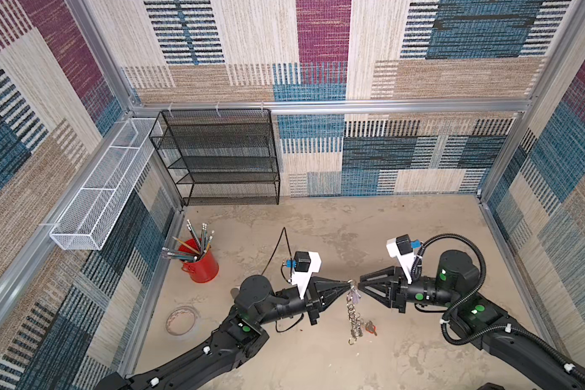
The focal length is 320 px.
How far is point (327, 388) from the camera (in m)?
0.814
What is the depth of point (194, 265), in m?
0.938
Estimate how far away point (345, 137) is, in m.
1.072
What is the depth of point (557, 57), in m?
0.843
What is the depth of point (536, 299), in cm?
99.3
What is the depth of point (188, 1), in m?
0.750
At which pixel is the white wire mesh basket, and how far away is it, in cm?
(83, 225), 71.1 cm
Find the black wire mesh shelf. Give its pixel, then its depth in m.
(214, 157), 1.118 m
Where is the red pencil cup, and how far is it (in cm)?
(201, 263), 94.1 cm
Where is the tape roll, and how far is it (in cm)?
(180, 320), 93.1 cm
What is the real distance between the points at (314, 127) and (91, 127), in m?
0.610
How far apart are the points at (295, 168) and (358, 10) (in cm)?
53.0
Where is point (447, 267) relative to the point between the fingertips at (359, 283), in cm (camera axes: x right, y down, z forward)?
14.4, -4.8, -11.6
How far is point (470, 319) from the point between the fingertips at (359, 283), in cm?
22.5
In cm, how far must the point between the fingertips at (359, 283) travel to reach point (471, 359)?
42.2
